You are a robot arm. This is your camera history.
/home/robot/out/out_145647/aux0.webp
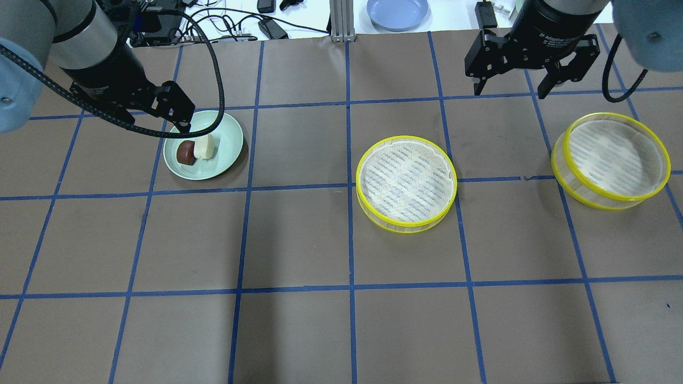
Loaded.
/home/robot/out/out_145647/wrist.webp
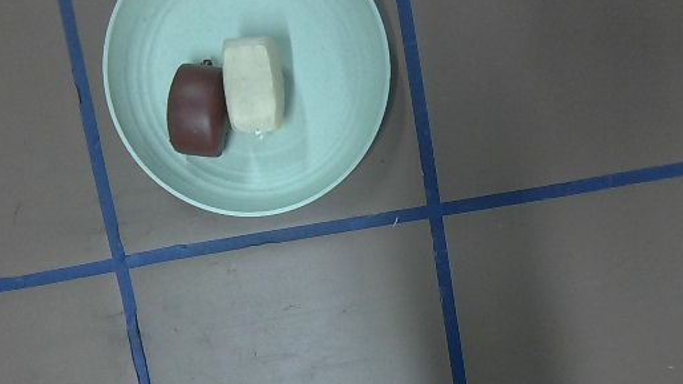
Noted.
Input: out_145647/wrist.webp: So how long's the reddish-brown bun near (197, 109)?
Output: 6.2 centimetres
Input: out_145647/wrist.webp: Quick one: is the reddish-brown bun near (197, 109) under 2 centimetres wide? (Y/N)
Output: N
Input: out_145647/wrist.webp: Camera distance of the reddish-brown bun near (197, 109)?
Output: 41.2 centimetres
